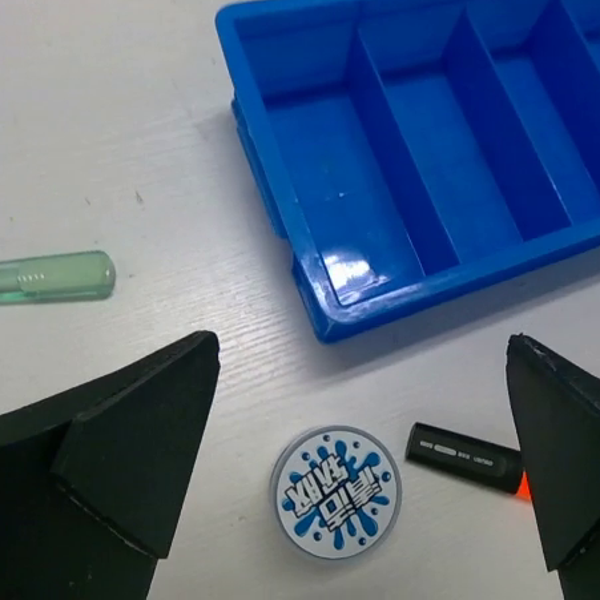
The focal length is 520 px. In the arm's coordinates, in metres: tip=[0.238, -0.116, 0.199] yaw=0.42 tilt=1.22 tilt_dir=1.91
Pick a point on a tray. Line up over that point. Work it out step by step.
Tray: at (296, 214)
Spot straight below the gripper: (302, 408)
Error right in the image ≈ -0.016 m
Error up in the image ≈ 0.090 m
Image right, in the arm's axes = (cos(yaw), sin(yaw)) = (cos(0.42), sin(0.42)) = (0.913, 0.408)
Image up, in the arm's axes = (-sin(yaw), cos(yaw)) = (-0.408, 0.913)
Move = error right × image right + error up × image up = -0.016 × (0.913, 0.408) + 0.090 × (-0.408, 0.913) = (-0.051, 0.076) m
Goal = tip + move = (0.238, -0.116) + (-0.051, 0.076) = (0.187, -0.040) m
Length of the move = √((-0.051)² + 0.076²) = 0.092 m
Lined up to begin with (within 0.02 m)? 0.092 ≥ 0.02, so no
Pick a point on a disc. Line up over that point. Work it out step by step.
Disc: at (337, 490)
Spot straight below the gripper: (302, 408)
Error right in the image ≈ 0.013 m
Error up in the image ≈ -0.044 m
Image right, in the arm's axes = (cos(yaw), sin(yaw)) = (cos(0.42), sin(0.42)) = (0.913, 0.408)
Image up, in the arm's axes = (-sin(yaw), cos(yaw)) = (-0.408, 0.913)
Move = error right × image right + error up × image up = 0.013 × (0.913, 0.408) + (-0.044) × (-0.408, 0.913) = (0.030, -0.035) m
Goal = tip + move = (0.238, -0.116) + (0.030, -0.035) = (0.268, -0.151) m
Length of the move = √(0.030² + (-0.035)²) = 0.046 m
Lined up to begin with (within 0.02 m)? 0.046 ≥ 0.02, so no
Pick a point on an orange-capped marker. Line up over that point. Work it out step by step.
Orange-capped marker: at (466, 456)
Spot straight below the gripper: (302, 408)
Error right in the image ≈ 0.101 m
Error up in the image ≈ -0.028 m
Image right, in the arm's axes = (cos(yaw), sin(yaw)) = (cos(0.42), sin(0.42)) = (0.913, 0.408)
Image up, in the arm's axes = (-sin(yaw), cos(yaw)) = (-0.408, 0.913)
Move = error right × image right + error up × image up = 0.101 × (0.913, 0.408) + (-0.028) × (-0.408, 0.913) = (0.104, 0.016) m
Goal = tip + move = (0.238, -0.116) + (0.104, 0.016) = (0.342, -0.100) m
Length of the move = √(0.104² + 0.016²) = 0.105 m
Lined up to begin with (within 0.02 m)? 0.105 ≥ 0.02, so no
